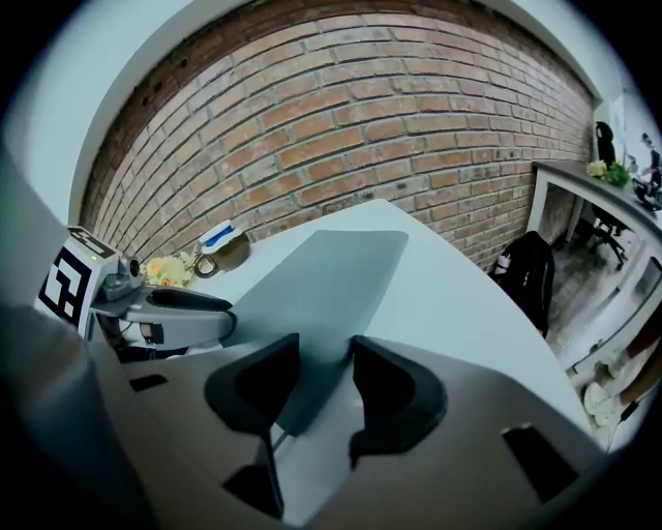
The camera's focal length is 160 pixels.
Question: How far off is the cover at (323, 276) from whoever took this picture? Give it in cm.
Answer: Its depth is about 15.1 cm.

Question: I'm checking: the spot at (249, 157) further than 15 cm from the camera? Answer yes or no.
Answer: yes

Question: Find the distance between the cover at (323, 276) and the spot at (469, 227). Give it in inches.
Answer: They're about 27.3 in apart.

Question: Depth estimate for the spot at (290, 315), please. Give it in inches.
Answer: It's 5.2 in away.

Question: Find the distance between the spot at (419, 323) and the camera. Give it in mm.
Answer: Depth: 108 mm.

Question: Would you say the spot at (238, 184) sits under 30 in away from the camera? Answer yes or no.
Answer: yes

